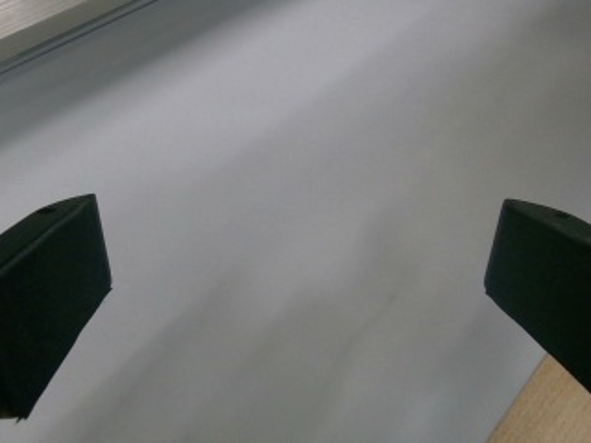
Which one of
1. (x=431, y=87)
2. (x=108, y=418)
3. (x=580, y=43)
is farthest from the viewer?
(x=580, y=43)

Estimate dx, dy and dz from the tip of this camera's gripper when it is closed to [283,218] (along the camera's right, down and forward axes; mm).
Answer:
(-7, -3, 37)

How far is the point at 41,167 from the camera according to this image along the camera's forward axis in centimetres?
15.3

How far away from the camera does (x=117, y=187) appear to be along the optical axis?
0.15 meters

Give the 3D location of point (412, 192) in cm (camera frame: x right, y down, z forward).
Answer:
(4.5, -1.1, 16.0)

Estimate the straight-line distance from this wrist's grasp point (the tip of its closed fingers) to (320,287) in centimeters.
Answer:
3.2

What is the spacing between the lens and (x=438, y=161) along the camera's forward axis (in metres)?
0.17

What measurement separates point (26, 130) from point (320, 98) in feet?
0.42

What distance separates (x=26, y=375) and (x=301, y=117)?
0.465 feet

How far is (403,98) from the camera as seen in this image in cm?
18.7

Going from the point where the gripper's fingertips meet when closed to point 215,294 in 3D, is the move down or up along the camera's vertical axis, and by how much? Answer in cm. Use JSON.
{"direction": "down", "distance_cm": 2.2}

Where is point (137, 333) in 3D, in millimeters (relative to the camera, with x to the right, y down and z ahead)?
(-50, 35, 122)

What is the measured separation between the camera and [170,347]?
0.397 feet

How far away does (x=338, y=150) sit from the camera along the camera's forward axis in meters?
0.17

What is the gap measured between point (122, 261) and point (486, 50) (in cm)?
20.2

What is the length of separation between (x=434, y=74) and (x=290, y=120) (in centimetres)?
7.8

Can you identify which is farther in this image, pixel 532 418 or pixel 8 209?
pixel 8 209

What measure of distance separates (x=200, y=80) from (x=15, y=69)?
8.7cm

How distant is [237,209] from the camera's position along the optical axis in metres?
0.15

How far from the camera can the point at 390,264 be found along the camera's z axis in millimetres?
142

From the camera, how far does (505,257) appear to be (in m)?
0.09

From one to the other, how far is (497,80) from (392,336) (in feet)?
0.47

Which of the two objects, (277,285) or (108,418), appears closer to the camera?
(108,418)

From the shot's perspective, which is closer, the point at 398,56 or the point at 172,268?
the point at 172,268

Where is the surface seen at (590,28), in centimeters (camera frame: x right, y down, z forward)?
(15.9, -10.5, 22.6)

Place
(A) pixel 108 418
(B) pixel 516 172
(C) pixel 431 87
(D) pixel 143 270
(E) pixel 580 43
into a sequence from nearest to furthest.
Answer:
1. (A) pixel 108 418
2. (D) pixel 143 270
3. (B) pixel 516 172
4. (C) pixel 431 87
5. (E) pixel 580 43

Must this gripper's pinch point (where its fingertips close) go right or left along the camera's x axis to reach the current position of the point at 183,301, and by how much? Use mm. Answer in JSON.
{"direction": "left", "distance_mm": 39}
